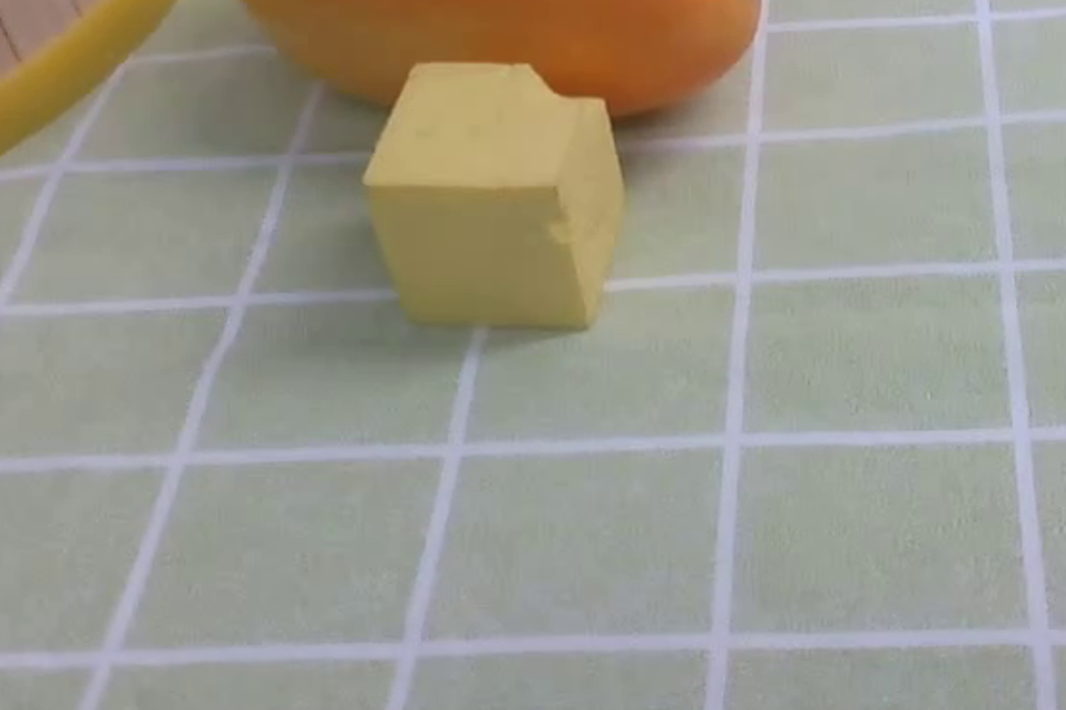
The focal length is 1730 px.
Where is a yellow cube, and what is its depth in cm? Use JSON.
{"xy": [496, 199], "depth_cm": 29.6}
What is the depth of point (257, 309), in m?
0.331
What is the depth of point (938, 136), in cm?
34.5
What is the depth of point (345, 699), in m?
0.266
